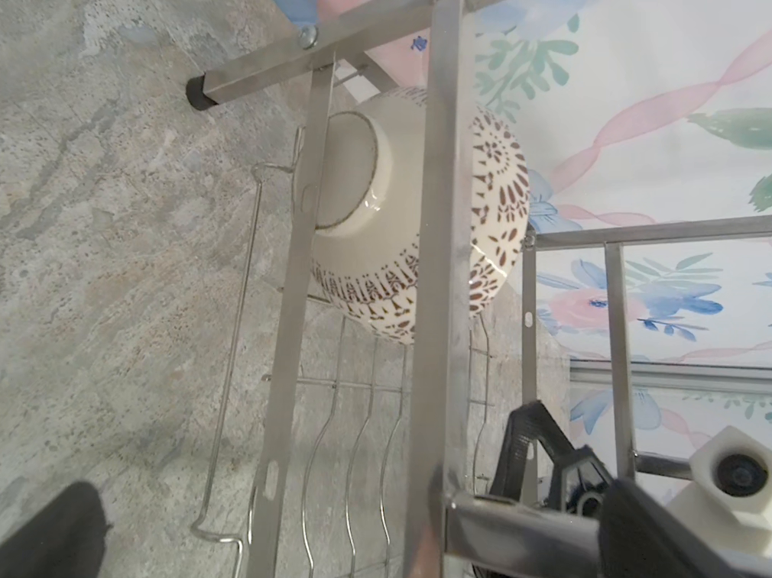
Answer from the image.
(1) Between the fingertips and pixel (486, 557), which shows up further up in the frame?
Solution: In the frame, the fingertips appear further up.
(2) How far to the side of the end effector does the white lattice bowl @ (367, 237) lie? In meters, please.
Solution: Should be 0.008 metres right.
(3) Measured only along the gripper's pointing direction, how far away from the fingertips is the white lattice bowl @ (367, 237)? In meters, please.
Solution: Around 0.113 metres forward.
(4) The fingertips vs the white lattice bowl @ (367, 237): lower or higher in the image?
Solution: In the image, the fingertips appear lower than the white lattice bowl @ (367, 237).
